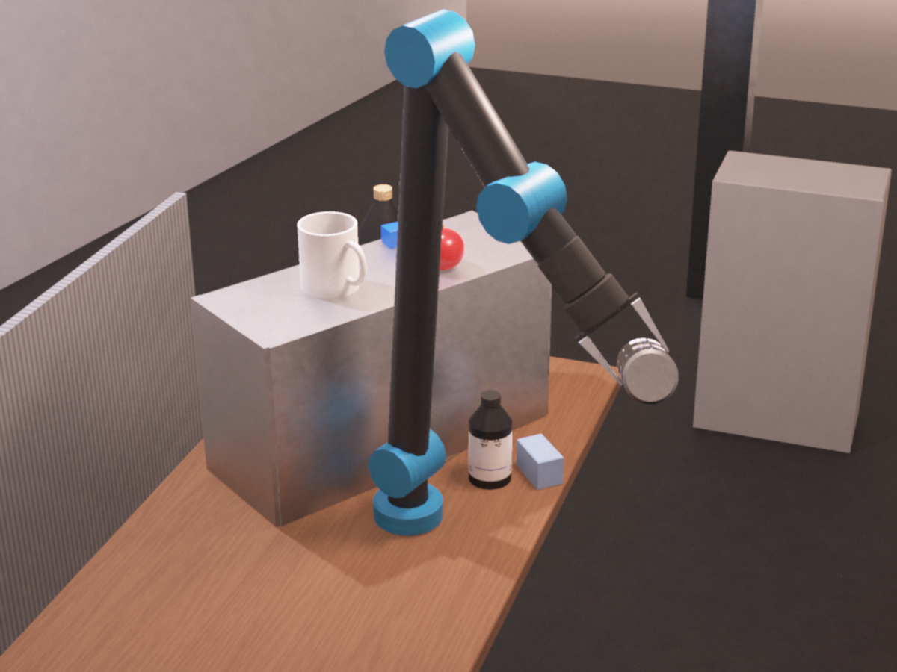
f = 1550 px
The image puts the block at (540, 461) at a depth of 2.3 m.
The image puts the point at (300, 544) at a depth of 2.2 m.
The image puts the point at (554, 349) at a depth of 4.7 m.
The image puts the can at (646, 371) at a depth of 1.8 m.
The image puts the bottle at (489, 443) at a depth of 2.3 m.
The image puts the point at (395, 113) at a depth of 6.6 m.
